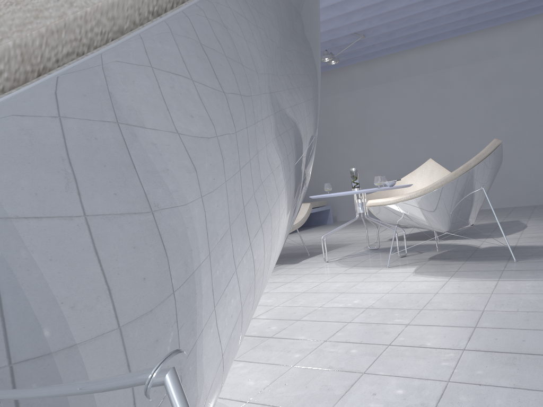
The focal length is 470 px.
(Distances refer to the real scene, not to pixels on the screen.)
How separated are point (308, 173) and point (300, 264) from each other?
3390 mm

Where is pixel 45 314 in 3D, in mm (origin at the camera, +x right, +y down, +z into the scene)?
(-104, 51, 217)

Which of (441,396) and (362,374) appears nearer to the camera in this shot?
(441,396)

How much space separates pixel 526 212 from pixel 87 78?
637 centimetres

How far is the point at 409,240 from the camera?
4447mm

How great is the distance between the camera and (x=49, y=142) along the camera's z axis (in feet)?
0.60

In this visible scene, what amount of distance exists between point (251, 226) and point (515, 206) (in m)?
7.21

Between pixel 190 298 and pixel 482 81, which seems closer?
pixel 190 298

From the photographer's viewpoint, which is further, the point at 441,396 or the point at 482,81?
the point at 482,81

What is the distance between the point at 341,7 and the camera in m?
5.12

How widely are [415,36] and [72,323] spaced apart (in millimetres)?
6937

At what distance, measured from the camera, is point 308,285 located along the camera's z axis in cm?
289

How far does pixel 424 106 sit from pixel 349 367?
21.0 feet

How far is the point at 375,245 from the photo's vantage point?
441 cm

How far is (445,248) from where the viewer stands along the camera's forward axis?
3.68 meters

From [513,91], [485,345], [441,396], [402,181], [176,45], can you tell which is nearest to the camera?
[176,45]

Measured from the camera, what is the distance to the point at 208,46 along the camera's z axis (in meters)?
0.23

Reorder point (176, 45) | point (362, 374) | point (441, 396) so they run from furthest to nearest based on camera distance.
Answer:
point (362, 374)
point (441, 396)
point (176, 45)

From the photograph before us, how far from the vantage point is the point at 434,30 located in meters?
6.29

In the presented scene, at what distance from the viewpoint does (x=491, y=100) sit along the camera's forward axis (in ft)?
22.1

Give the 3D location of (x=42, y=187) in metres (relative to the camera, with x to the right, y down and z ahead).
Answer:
(-0.09, -0.01, 0.19)

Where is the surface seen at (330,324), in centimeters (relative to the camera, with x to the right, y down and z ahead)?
(25, 52, 202)

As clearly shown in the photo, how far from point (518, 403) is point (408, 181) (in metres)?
3.82
